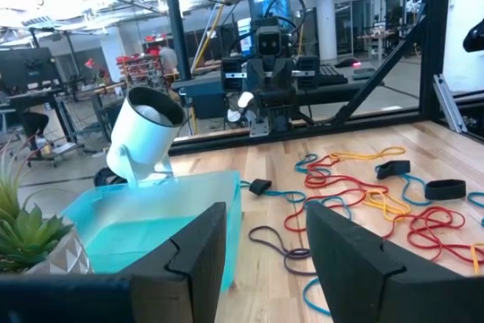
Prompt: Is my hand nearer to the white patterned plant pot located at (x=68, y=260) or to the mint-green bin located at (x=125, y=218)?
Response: white patterned plant pot

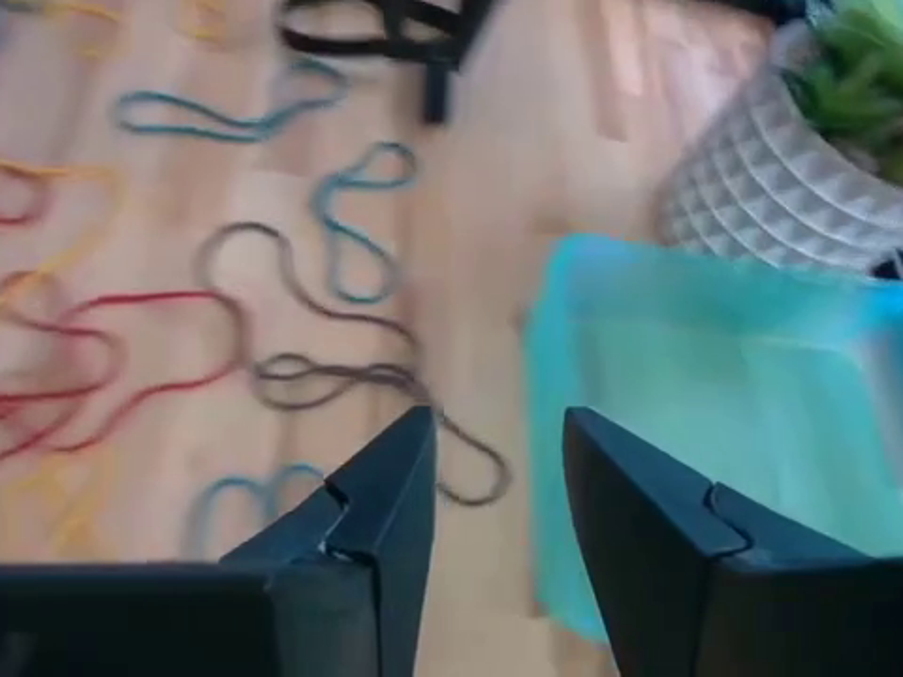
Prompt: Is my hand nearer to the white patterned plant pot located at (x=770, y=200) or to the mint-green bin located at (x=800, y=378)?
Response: white patterned plant pot

